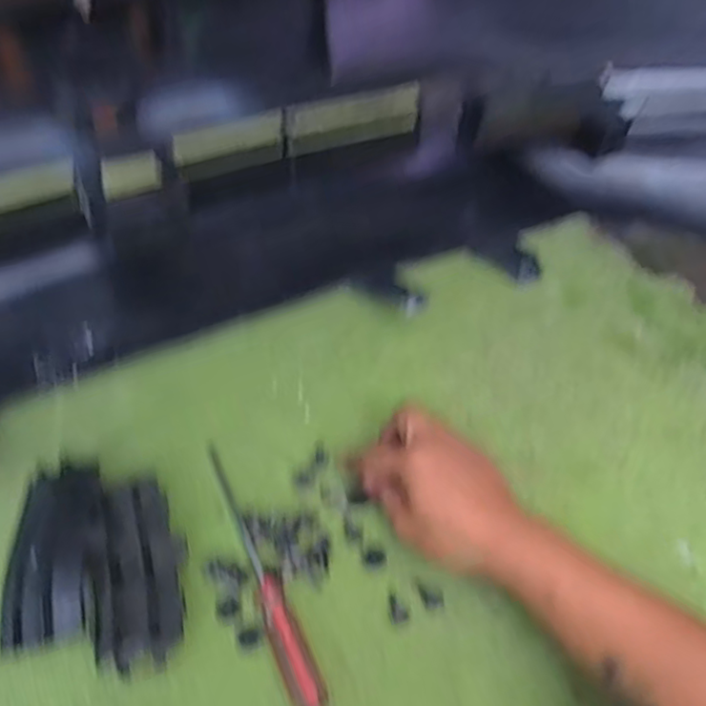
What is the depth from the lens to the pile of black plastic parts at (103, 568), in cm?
48.1
